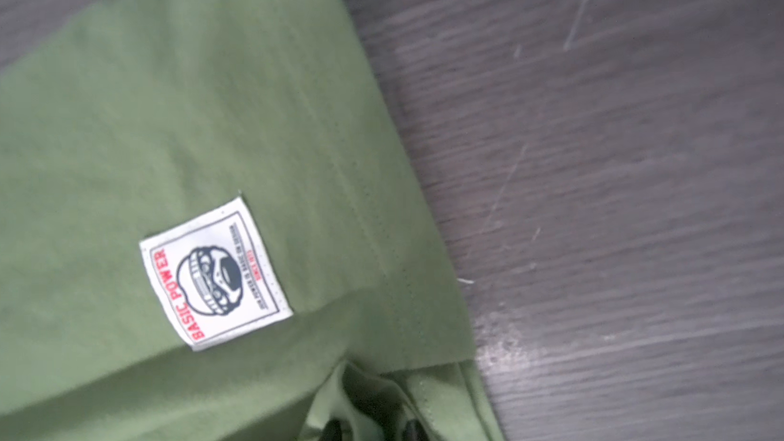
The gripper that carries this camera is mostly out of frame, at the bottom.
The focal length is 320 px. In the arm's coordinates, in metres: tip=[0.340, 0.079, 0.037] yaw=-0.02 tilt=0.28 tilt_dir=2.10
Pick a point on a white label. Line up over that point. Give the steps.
White label: at (216, 270)
Spot straight below the gripper: (387, 379)
Error right in the picture ≈ -0.055 m
Error up in the picture ≈ 0.041 m
Picture right, in the arm's axes = (cos(yaw), sin(yaw)) = (cos(-0.02), sin(-0.02)) = (1.000, -0.020)
Picture up, in the arm's axes = (-sin(yaw), cos(yaw)) = (0.020, 1.000)
Move = error right × picture right + error up × picture up = -0.055 × (1.000, -0.020) + 0.041 × (0.020, 1.000) = (-0.054, 0.042) m
Goal = tip + move = (0.340, 0.079) + (-0.054, 0.042) = (0.286, 0.121) m
Length of the move = √((-0.054)² + 0.042²) = 0.068 m
Already lined up (within 0.02 m)? 0.068 ≥ 0.02, so no
